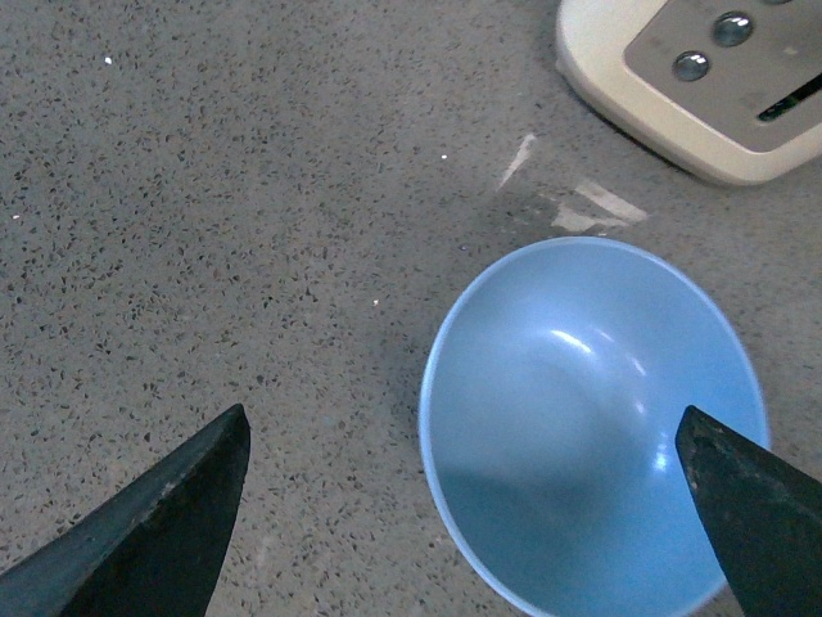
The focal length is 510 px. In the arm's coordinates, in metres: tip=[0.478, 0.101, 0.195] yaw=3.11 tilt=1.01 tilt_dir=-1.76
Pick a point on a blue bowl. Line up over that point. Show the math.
Blue bowl: at (592, 423)
Going straight down, the gripper lands at: (352, 499)
Offset right in the image ≈ 0.105 m
Offset up in the image ≈ 0.035 m
Image right, in the arm's axes = (cos(yaw), sin(yaw)) = (cos(3.11), sin(3.11)) = (-1.000, 0.032)
Image up, in the arm's axes = (-sin(yaw), cos(yaw)) = (-0.032, -1.000)
Move = offset right × image right + offset up × image up = 0.105 × (-1.000, 0.032) + 0.035 × (-0.032, -1.000) = (-0.106, -0.032) m
Goal = tip + move = (0.478, 0.101) + (-0.106, -0.032) = (0.372, 0.069) m
Length of the move = √((-0.106)² + (-0.032)²) = 0.111 m
Lined up before the move (within 0.02 m)? 0.111 ≥ 0.02, so no
